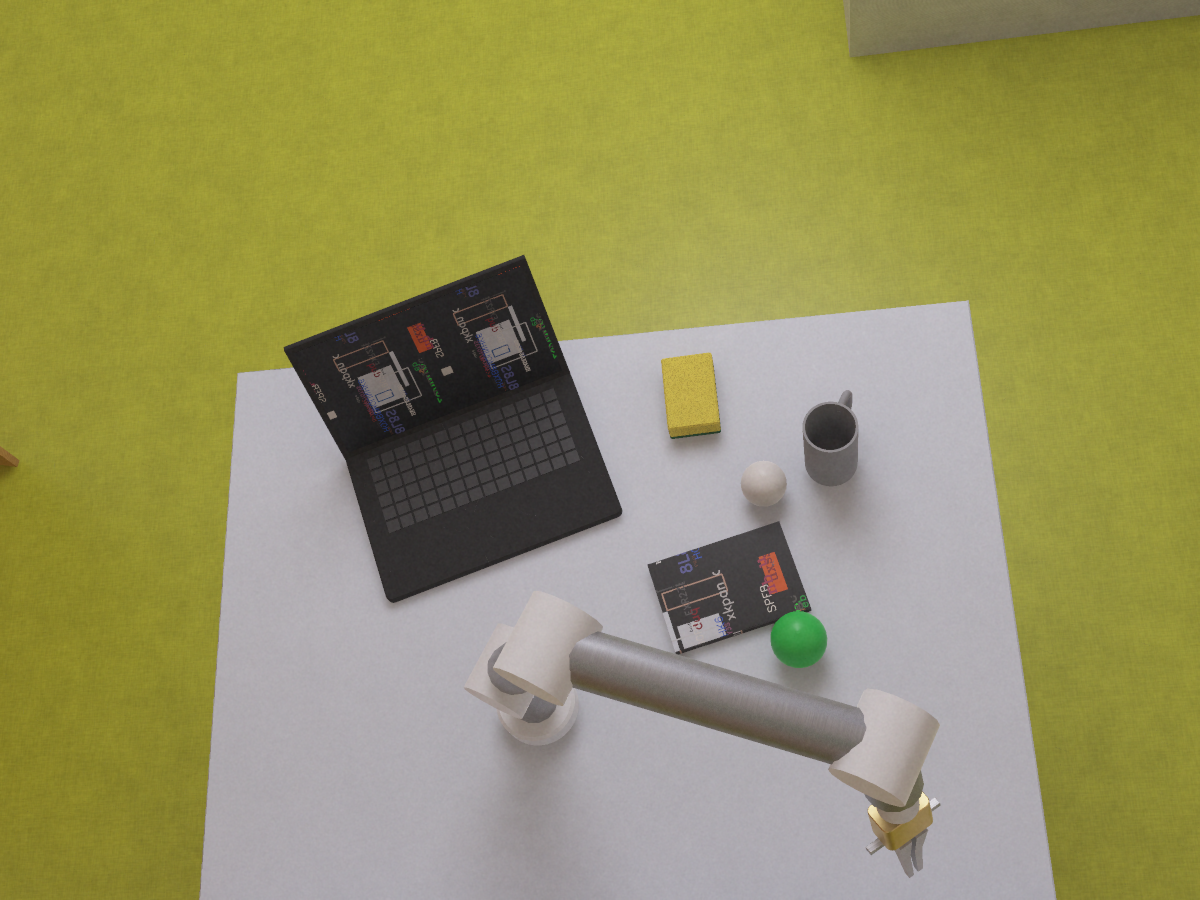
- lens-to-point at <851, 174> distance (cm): 277
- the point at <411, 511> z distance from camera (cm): 189
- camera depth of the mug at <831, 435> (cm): 184
